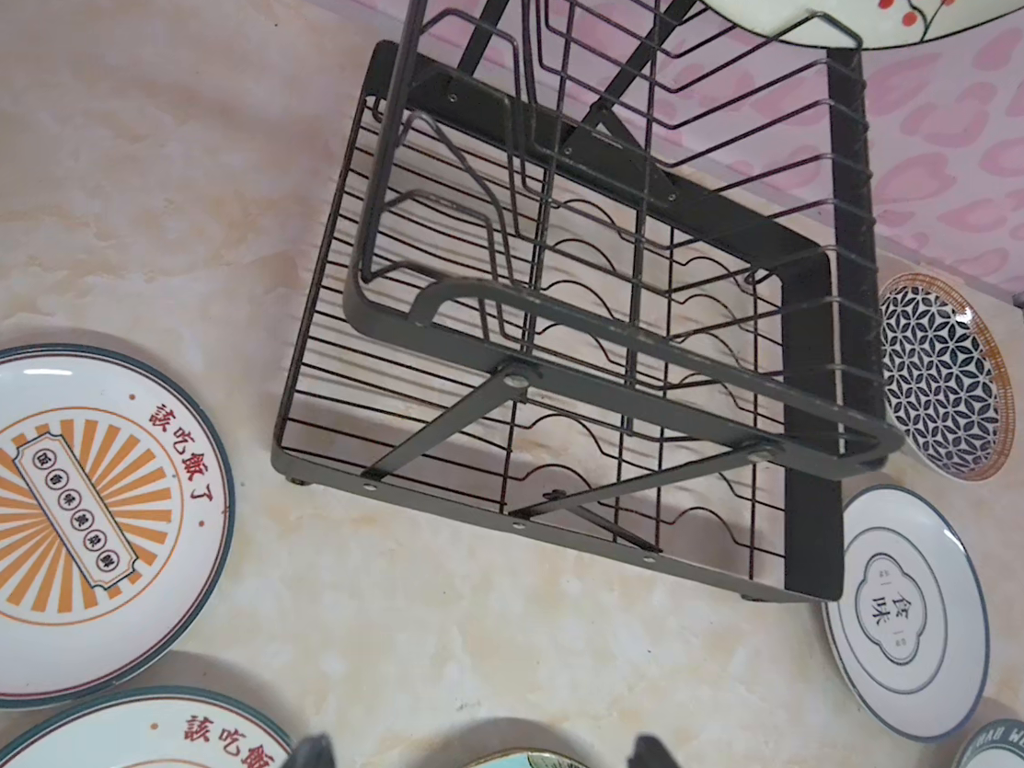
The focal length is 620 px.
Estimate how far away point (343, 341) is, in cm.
42.9
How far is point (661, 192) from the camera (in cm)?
50.4
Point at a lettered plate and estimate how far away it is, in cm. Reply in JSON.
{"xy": [35, 510], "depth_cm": 33.6}
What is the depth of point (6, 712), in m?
0.316
